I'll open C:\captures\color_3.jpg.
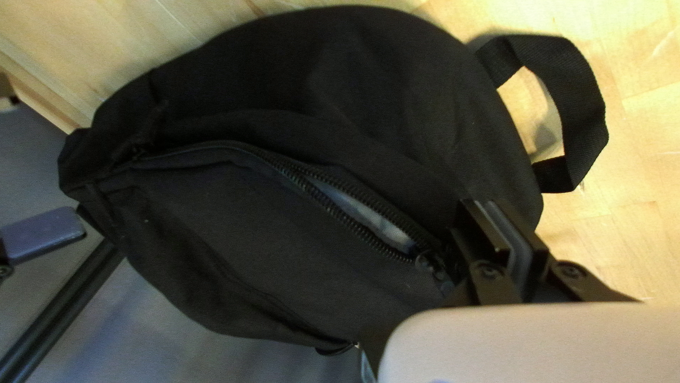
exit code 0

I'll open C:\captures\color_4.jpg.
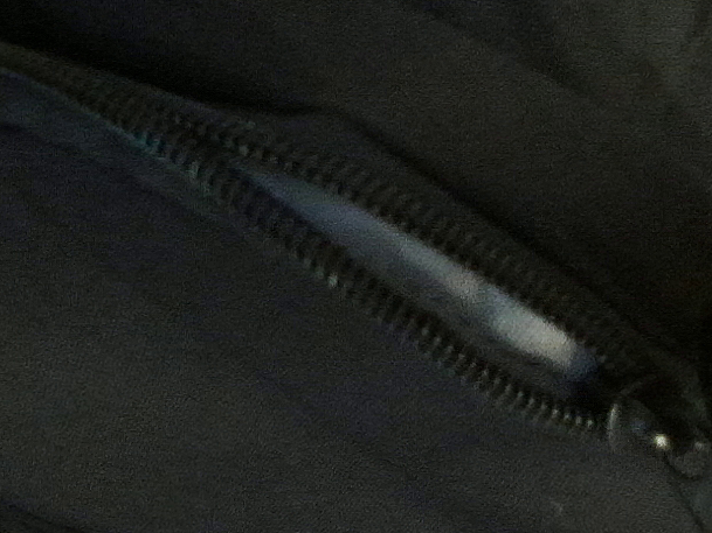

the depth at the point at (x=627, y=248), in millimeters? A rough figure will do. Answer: 167 millimeters
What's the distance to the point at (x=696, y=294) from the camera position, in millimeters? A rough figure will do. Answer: 167 millimeters
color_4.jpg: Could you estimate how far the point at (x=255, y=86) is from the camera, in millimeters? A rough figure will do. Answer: 177 millimeters
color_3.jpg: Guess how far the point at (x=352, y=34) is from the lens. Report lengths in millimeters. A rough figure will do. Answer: 214 millimeters
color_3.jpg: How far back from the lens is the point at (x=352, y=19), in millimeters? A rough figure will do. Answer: 216 millimeters
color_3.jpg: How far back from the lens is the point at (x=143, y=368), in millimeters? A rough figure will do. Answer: 621 millimeters
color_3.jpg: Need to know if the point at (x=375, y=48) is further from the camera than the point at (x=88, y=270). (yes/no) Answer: no
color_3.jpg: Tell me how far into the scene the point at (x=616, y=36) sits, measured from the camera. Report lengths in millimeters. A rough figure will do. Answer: 197 millimeters
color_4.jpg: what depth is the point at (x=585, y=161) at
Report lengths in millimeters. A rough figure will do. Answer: 169 millimeters
